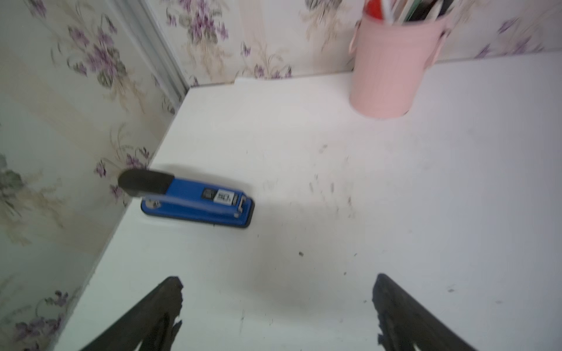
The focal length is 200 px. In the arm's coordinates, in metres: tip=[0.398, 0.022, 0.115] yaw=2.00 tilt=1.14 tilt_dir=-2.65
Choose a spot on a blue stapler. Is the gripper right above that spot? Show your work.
Blue stapler: pixel (195, 200)
Spot straight below the gripper: (295, 310)
Offset right in the image ≈ -0.099 m
Offset up in the image ≈ 0.091 m
Image right, in the arm's axes = (cos(yaw), sin(yaw)) = (cos(2.00), sin(2.00)) = (-0.416, 0.909)
Image up, in the arm's axes = (-sin(yaw), cos(yaw)) = (-0.909, -0.416)
Move = offset right · image right + offset up · image up = -0.099 · (-0.416, 0.909) + 0.091 · (-0.909, -0.416) = (-0.042, -0.128) m
New position = tip + move = (0.398, 0.022) + (-0.042, -0.128) = (0.356, -0.106) m
Distance to move = √((-0.042)² + (-0.128)²) = 0.135 m
Lined up (within 0.02 m)? 0.135 ≥ 0.02, so no
